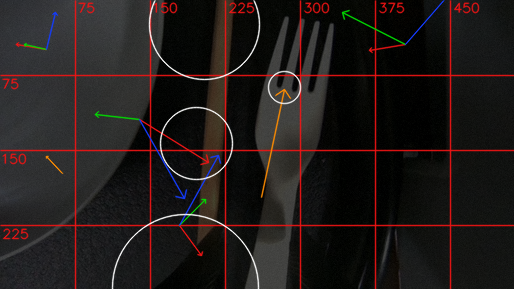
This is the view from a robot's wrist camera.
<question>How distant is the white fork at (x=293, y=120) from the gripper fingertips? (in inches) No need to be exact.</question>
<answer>around 2 inches</answer>
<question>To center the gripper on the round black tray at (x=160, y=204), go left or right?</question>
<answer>left</answer>
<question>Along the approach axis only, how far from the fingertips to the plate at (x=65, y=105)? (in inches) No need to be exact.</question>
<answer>around 1 inch</answer>
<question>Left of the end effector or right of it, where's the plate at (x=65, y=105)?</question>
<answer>left</answer>
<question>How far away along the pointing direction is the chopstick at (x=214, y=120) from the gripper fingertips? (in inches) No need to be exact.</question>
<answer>around 1 inch</answer>
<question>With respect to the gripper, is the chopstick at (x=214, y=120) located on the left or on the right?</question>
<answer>left</answer>
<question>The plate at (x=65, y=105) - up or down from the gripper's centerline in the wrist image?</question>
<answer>up</answer>
